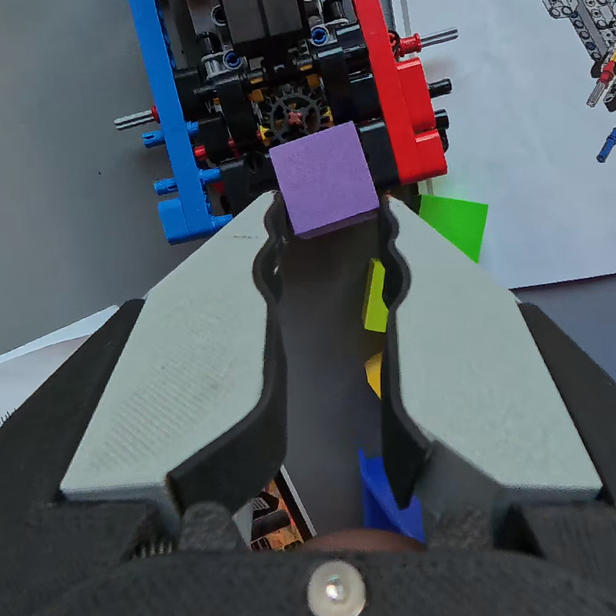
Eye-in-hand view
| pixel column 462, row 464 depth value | 6.8 centimetres |
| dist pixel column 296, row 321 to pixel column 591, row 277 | 12.6 centimetres |
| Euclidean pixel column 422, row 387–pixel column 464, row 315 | 2.0 centimetres |
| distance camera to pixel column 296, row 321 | 21.6 centimetres |
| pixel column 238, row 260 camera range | 10.6 centimetres |
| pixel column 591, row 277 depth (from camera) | 20.2 centimetres |
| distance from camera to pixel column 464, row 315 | 9.1 centimetres |
